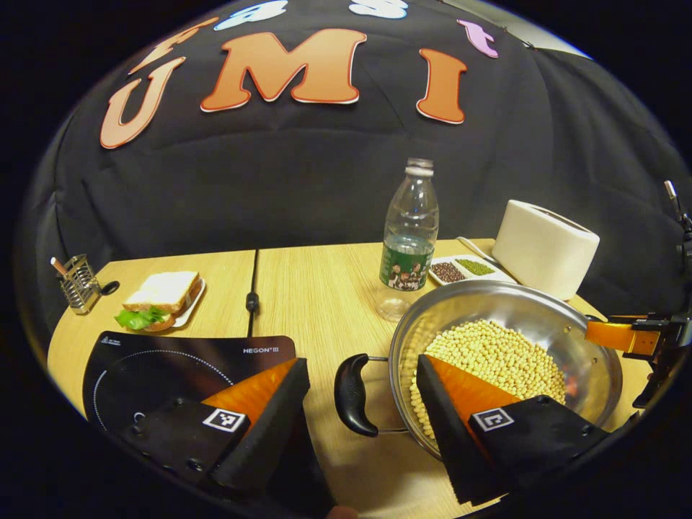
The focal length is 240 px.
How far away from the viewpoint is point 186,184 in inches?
15.64

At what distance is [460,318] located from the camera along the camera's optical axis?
245mm

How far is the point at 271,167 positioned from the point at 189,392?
461 millimetres

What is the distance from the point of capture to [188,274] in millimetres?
320

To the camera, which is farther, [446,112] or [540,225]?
[446,112]

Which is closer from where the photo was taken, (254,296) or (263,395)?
(263,395)

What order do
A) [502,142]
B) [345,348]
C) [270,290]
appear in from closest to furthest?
[345,348]
[270,290]
[502,142]

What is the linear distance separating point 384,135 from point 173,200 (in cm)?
51.4

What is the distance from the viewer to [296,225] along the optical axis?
525mm

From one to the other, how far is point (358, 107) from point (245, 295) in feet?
1.567

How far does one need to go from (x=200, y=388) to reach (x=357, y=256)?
391mm

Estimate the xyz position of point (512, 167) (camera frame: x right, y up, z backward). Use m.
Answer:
(0.460, 0.295, -0.472)

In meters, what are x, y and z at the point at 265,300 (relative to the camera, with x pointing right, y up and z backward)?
(-0.121, -0.070, -0.327)

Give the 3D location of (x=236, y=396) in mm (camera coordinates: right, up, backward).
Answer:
(-57, -78, -87)

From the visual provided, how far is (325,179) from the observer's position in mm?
481

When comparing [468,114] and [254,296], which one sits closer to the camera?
[254,296]

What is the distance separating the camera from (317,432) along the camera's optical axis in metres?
0.151

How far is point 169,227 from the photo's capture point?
0.436m

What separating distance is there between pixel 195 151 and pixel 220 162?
73 millimetres

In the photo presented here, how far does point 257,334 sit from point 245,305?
0.065 metres

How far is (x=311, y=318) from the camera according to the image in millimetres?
300

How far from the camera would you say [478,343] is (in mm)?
221

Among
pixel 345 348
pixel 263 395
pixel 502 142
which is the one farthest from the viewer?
pixel 502 142
